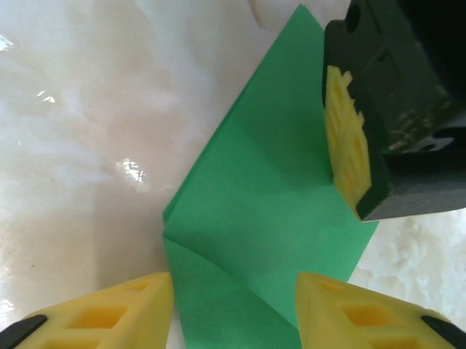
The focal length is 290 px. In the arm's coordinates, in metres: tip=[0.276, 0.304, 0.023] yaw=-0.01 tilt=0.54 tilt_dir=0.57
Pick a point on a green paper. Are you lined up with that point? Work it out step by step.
Green paper: pixel (258, 216)
Going straight down, the gripper lands at: (215, 265)
Error right in the picture ≈ 0.018 m
Error up in the picture ≈ 0.016 m
Picture right, in the arm's axes = (cos(yaw), sin(yaw)) = (cos(-0.01), sin(-0.01)) = (1.000, -0.010)
Picture up, in the arm's axes = (-sin(yaw), cos(yaw)) = (0.010, 1.000)
Move = error right × picture right + error up × picture up = 0.018 × (1.000, -0.010) + 0.016 × (0.010, 1.000) = (0.018, 0.016) m
New position = tip + move = (0.276, 0.304) + (0.018, 0.016) = (0.294, 0.320) m
Distance to move = √(0.018² + 0.016²) = 0.024 m
Lined up (within 0.02 m)? 0.024 ≥ 0.02, so no
